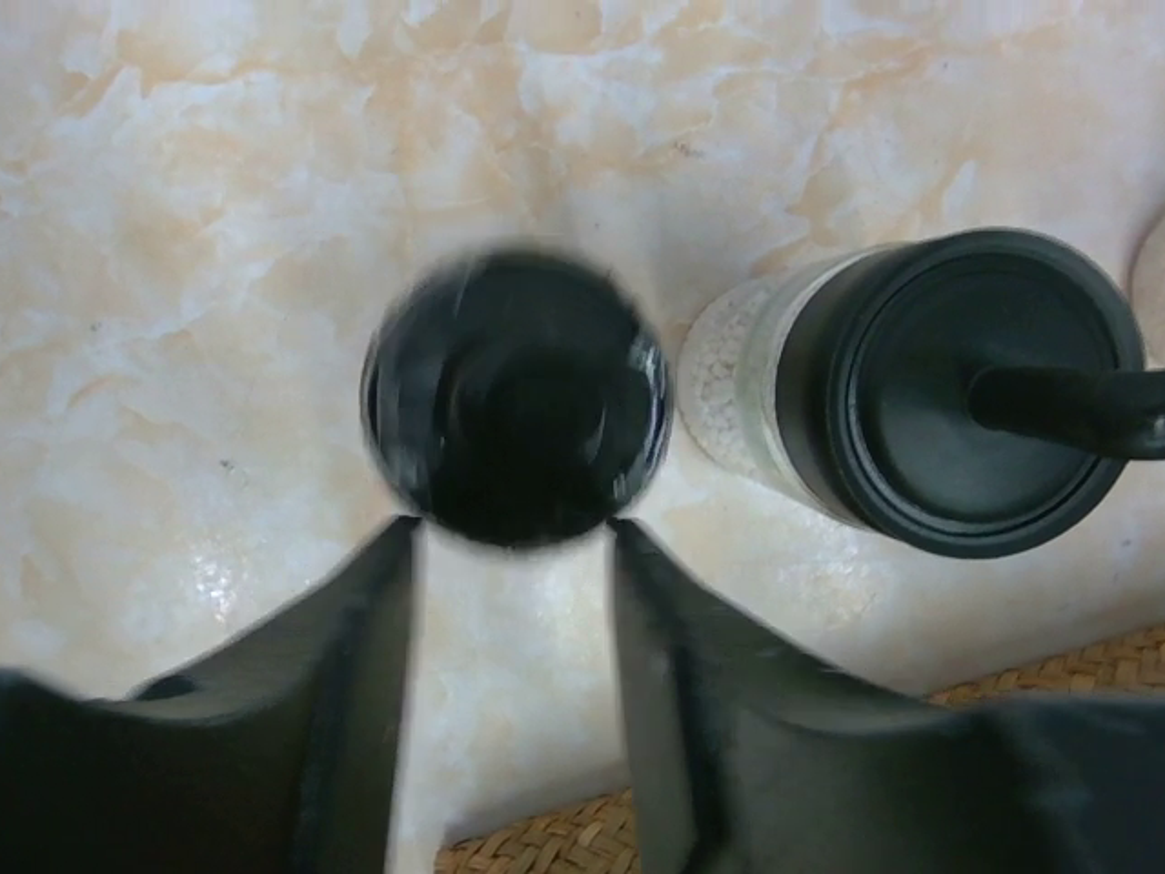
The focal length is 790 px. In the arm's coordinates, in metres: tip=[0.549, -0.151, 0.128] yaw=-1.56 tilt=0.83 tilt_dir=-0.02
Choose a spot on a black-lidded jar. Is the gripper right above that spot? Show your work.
Black-lidded jar: pixel (916, 381)
Going straight down, the gripper lands at: (513, 539)
Offset right in the image ≈ 0.072 m
Offset up in the image ≈ 0.030 m
Image right, in the arm's axes = (cos(yaw), sin(yaw)) = (cos(-1.56), sin(-1.56)) = (0.011, -1.000)
Image up, in the arm's axes = (-sin(yaw), cos(yaw)) = (1.000, 0.011)
Move = offset right × image right + offset up × image up = 0.072 × (0.011, -1.000) + 0.030 × (1.000, 0.011) = (0.031, -0.072) m
Target = tip + move = (0.549, -0.151) + (0.031, -0.072) = (0.580, -0.223) m
Distance to move = √(0.031² + (-0.072)²) = 0.078 m
Lined up (within 0.02 m)? 0.078 ≥ 0.02, so no
